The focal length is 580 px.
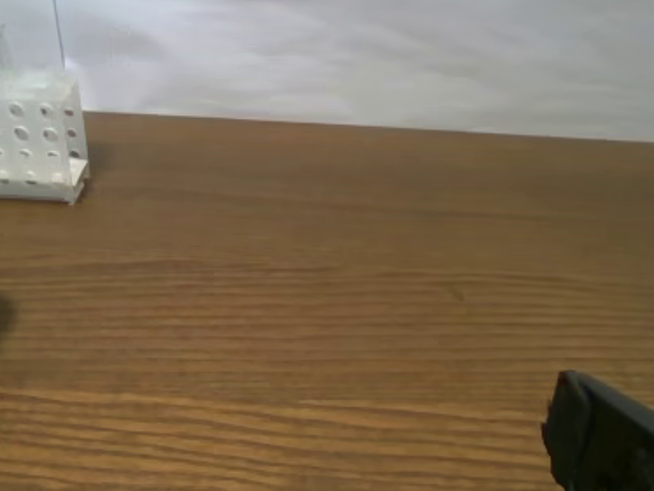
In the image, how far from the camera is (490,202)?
520 millimetres

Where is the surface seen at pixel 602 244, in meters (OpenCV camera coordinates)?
(0.218, -0.001, 0.482)

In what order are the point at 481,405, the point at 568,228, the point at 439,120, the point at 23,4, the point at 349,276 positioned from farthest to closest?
1. the point at 439,120
2. the point at 23,4
3. the point at 568,228
4. the point at 349,276
5. the point at 481,405

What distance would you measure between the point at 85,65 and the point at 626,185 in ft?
1.806

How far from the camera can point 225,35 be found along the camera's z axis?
563 mm

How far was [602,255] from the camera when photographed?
0.469m

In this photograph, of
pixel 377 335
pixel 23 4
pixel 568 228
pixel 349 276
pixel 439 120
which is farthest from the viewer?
pixel 439 120

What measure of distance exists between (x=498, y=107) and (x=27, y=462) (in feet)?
1.802

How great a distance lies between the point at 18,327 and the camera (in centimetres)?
32.8

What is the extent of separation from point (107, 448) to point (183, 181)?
0.882 feet

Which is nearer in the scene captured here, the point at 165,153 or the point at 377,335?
the point at 377,335

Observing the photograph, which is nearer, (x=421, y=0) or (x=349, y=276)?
(x=349, y=276)

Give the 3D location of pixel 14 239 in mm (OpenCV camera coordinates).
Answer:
(-228, -4, 398)

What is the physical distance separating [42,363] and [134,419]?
0.223 ft

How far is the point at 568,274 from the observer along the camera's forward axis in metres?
0.442

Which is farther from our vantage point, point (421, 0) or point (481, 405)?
point (421, 0)

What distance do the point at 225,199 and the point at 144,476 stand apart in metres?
0.259

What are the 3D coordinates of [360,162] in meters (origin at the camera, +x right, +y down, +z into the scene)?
(0.031, -0.081, 0.559)

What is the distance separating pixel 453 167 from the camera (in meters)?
0.568

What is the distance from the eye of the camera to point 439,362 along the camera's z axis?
351 mm

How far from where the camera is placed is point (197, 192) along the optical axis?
0.480 meters

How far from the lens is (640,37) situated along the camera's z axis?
59.2 centimetres

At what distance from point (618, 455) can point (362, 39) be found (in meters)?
0.545
